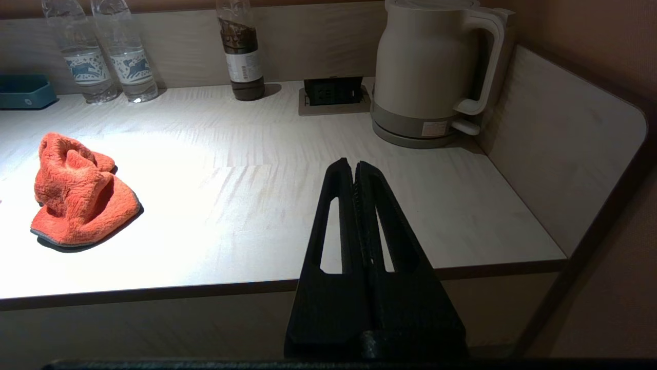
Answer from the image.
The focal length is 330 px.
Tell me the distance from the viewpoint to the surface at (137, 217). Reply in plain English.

Seen from the camera, the surface at (137, 217) lies at a depth of 40.0 cm.

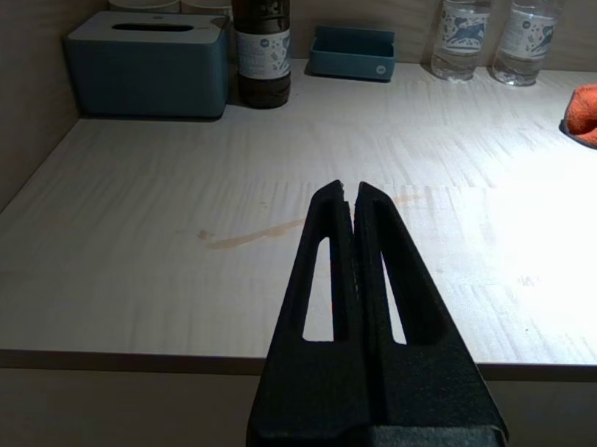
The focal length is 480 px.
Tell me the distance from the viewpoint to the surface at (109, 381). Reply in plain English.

Seen from the camera, the surface at (109, 381) lies at a depth of 32.9 cm.

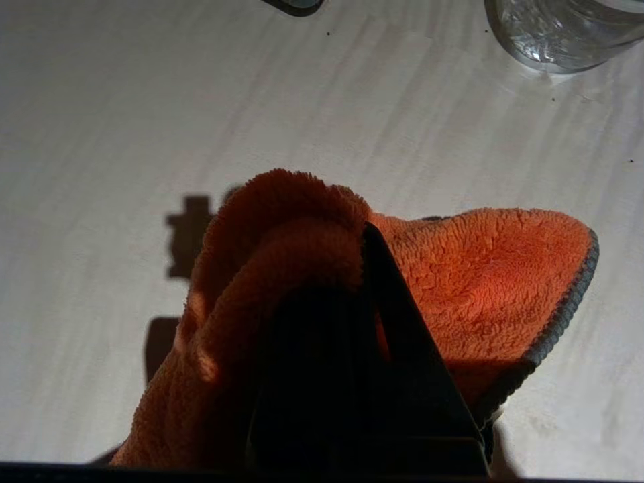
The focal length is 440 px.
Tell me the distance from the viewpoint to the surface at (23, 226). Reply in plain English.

Seen from the camera, the surface at (23, 226) lies at a depth of 16.2 cm.

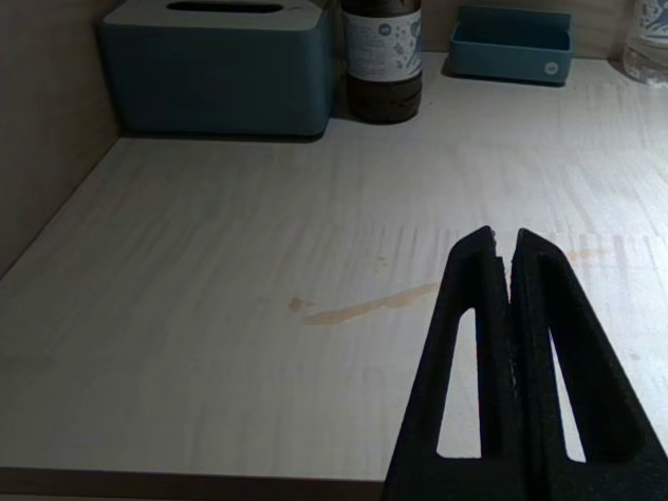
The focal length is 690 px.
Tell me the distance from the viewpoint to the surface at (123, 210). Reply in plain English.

Seen from the camera, the surface at (123, 210) lies at a depth of 49.9 cm.

